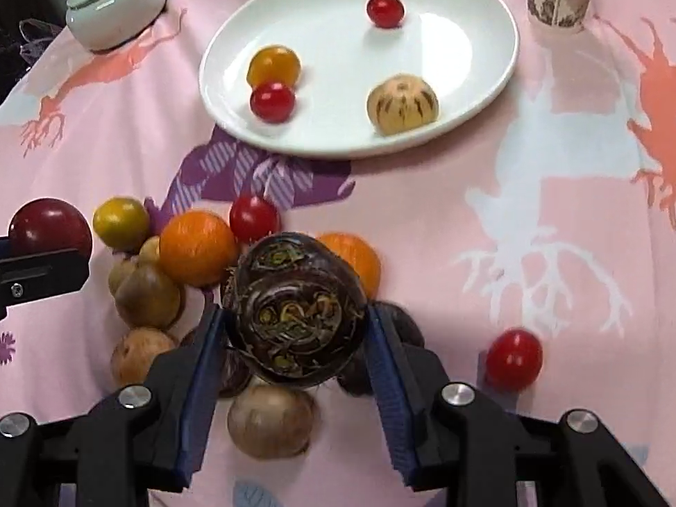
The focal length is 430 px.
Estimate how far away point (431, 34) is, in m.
0.329
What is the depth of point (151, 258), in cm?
25.9
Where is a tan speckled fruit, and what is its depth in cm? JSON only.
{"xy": [402, 105], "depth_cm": 24.6}
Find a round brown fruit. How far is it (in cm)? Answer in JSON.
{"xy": [271, 422], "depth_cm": 18.0}
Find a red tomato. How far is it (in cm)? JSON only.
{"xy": [513, 360], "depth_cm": 17.0}
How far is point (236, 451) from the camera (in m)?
0.202
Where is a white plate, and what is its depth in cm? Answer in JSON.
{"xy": [456, 37], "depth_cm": 31.7}
